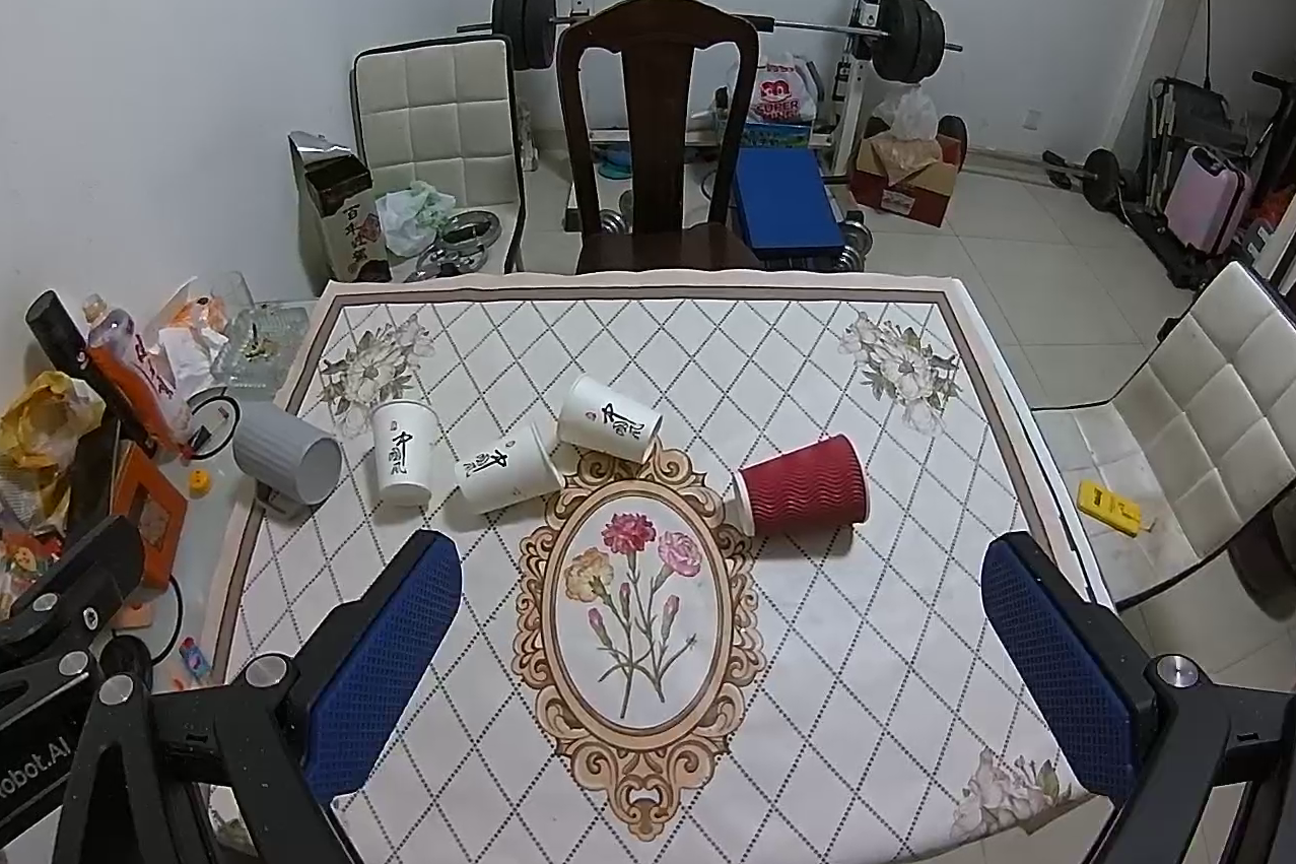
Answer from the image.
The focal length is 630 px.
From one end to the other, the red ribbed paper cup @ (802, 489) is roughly 11.5 cm.
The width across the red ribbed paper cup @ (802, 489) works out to 7.2 cm.
